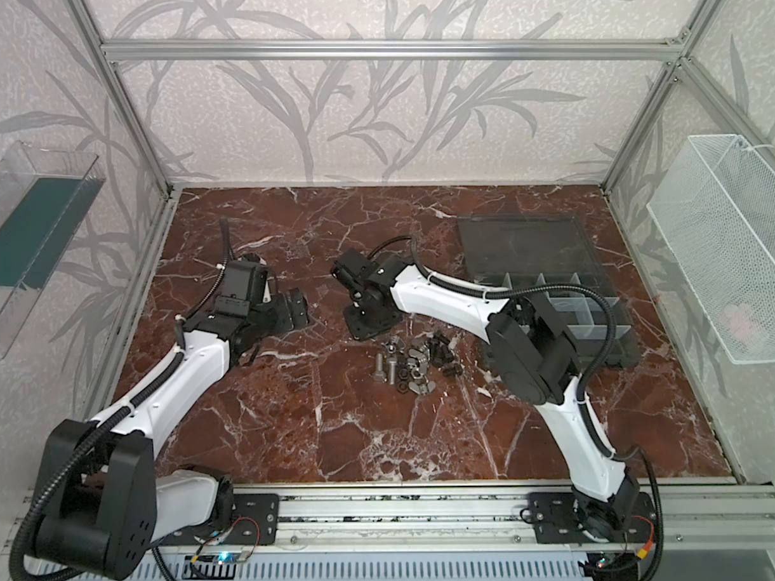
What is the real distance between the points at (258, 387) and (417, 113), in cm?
70.1
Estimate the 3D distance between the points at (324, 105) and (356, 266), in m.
0.472
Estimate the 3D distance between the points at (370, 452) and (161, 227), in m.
0.754
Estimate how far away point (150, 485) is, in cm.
43.8
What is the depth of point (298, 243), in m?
1.122
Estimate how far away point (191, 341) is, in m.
0.585
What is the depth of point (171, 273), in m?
1.070
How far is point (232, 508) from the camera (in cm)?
69.2
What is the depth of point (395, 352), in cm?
92.8
